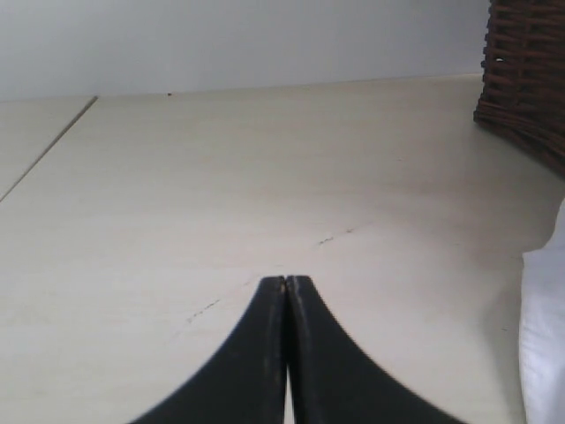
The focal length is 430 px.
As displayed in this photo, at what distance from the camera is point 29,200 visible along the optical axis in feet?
1.490

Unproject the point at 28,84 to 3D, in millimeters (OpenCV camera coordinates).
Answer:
(-379, -163, 661)

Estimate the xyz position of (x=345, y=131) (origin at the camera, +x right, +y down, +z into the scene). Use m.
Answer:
(0.079, -0.075, 0.529)

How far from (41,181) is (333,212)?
1.056 ft

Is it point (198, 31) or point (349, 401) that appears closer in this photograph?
point (349, 401)

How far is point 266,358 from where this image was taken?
77 mm

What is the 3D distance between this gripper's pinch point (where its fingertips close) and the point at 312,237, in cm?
25.9

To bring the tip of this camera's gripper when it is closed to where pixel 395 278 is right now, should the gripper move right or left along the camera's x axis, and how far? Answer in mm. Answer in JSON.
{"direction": "right", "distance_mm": 86}

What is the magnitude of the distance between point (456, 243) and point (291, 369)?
0.294 metres

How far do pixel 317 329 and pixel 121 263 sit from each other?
0.317m

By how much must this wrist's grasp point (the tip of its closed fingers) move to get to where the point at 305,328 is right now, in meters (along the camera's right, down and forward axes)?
(0.003, -0.005, -0.032)

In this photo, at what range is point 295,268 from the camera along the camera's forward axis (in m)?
0.349

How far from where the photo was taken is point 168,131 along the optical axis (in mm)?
559

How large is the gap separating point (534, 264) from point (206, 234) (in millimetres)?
265

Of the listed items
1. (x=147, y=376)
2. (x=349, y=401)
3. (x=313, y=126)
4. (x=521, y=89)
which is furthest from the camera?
(x=313, y=126)

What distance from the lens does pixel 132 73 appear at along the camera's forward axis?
64.6 centimetres

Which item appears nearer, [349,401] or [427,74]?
[349,401]

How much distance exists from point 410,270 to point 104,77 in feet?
1.747

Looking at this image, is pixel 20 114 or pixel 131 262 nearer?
pixel 131 262

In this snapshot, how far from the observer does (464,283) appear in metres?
0.323

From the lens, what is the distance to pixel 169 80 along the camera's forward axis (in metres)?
0.651

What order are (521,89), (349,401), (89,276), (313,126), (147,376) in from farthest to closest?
(313,126)
(521,89)
(89,276)
(147,376)
(349,401)

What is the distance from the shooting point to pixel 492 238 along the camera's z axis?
0.358 meters

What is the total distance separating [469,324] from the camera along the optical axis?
11.58 inches

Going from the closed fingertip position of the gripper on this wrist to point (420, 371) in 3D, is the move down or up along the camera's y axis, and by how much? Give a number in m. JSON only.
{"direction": "down", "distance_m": 0.078}

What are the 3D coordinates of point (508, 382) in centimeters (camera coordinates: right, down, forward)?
(13.5, 11.2, 25.9)

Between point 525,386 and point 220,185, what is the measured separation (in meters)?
0.308
